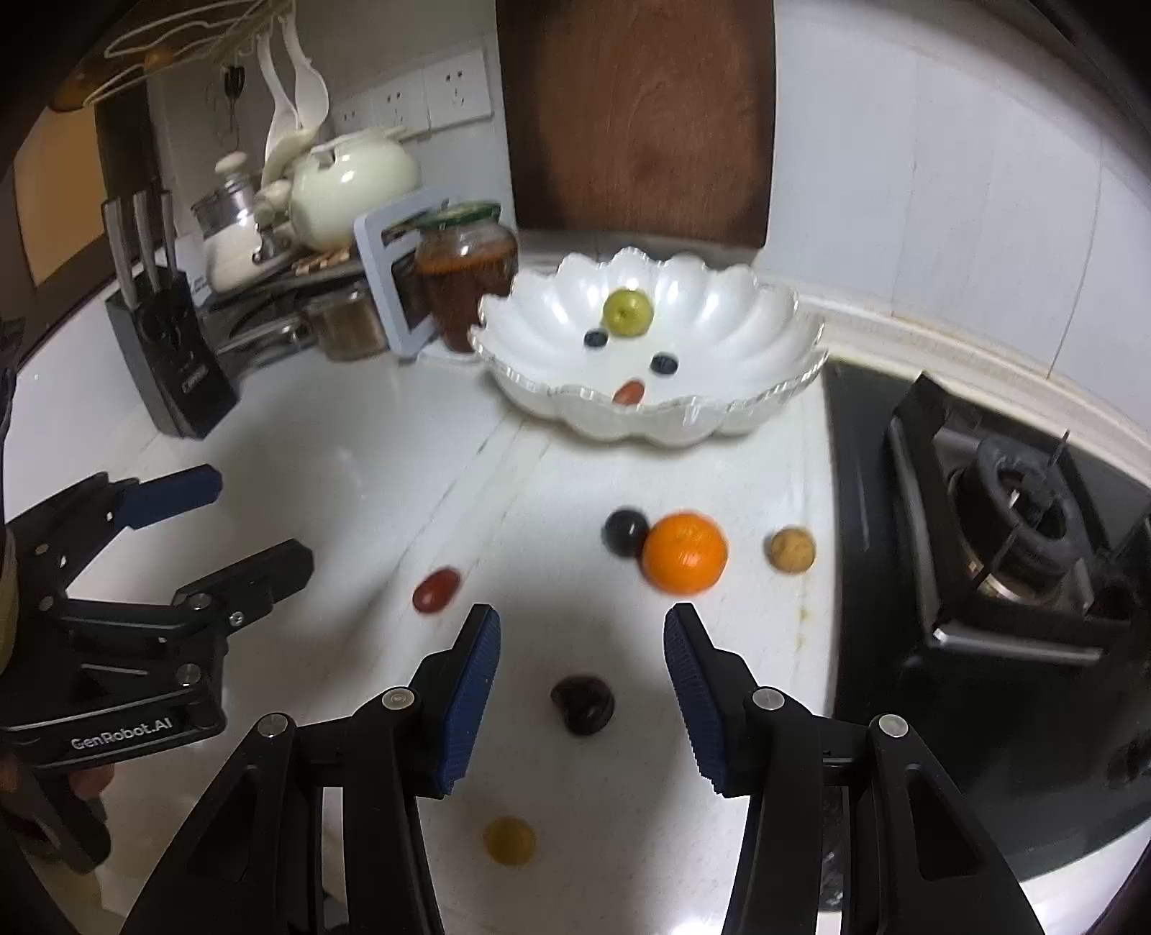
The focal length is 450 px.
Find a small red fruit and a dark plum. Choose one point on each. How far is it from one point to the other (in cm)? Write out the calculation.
Small red fruit: pixel (629, 392), depth ~ 32.3 cm
Dark plum: pixel (625, 531), depth ~ 23.8 cm
Difference across the image ~ 9.7 cm
Depth difference = 32.3 - 23.8 = 8.5 cm
Distance = sqrt(difference across the image**2 + depth difference**2) = sqrt(9.7**2 + 8.5**2) = 12.9 cm
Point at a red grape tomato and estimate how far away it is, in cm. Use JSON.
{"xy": [435, 590], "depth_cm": 22.8}
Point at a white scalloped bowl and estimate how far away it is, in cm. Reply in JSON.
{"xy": [741, 338], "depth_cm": 38.1}
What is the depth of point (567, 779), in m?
0.170
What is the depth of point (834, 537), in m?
0.244
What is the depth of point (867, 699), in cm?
17.0
